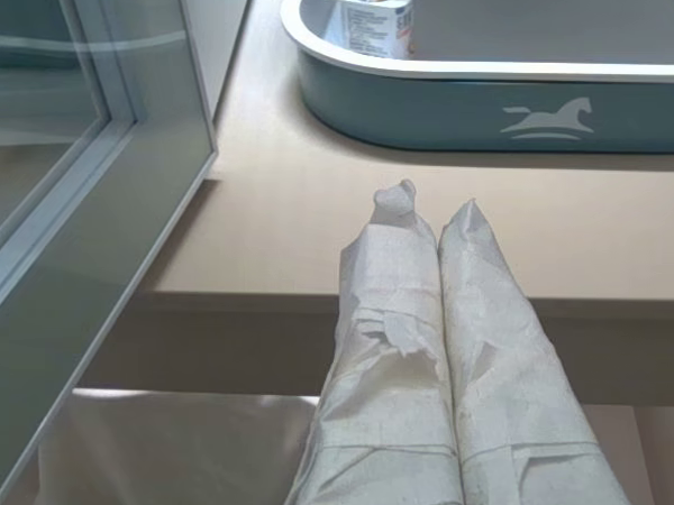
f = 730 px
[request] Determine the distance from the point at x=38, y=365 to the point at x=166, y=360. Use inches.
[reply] 5.6
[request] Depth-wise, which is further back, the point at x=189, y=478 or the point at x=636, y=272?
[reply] point at x=189, y=478
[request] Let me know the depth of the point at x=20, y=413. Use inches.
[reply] 11.5
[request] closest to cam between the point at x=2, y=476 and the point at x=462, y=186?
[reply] point at x=2, y=476
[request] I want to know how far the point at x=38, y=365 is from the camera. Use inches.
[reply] 12.0
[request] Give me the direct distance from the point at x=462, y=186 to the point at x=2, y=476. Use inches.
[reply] 11.6
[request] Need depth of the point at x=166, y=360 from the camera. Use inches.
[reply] 17.5
